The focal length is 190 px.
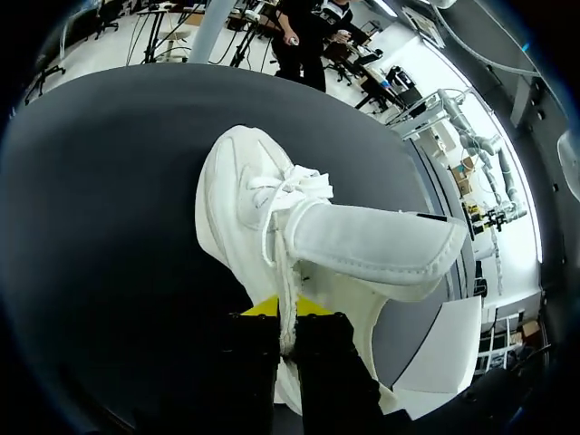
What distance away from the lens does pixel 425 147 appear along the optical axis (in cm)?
306.4

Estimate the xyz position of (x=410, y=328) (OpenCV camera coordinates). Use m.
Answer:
(0.253, 0.220, 0.292)

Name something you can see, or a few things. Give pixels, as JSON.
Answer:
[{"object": "shoe", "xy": [263, 203]}, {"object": "lifted tongue", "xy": [371, 249]}]

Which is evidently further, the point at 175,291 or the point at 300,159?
the point at 300,159

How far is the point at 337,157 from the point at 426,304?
1.366ft

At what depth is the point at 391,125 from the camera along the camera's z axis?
159.8cm

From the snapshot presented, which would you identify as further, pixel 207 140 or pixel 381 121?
pixel 381 121

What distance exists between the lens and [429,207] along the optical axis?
574mm

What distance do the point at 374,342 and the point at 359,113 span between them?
1.974 feet

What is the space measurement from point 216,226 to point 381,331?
0.293 m

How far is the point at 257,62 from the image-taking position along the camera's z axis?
5.449ft

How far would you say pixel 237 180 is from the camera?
0.440ft

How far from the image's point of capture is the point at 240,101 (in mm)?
253

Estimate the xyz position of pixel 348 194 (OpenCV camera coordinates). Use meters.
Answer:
(0.100, -0.047, 0.307)

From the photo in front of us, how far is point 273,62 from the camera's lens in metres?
1.171

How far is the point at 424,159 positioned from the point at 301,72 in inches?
42.47

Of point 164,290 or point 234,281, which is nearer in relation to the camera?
point 164,290

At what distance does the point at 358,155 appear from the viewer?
0.380 metres
